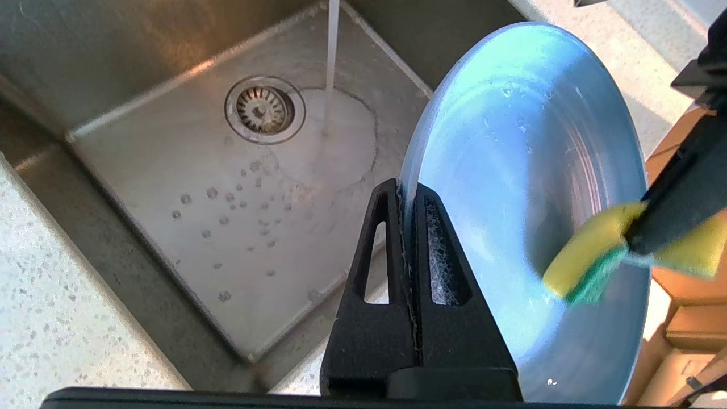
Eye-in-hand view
* **point 37,342 camera range:** 233 millimeters
* **distance camera to point 624,348:** 201 millimeters
* **estimated depth of point 543,90:** 193 millimeters
* **point 581,50 distance from lens:** 183 millimeters
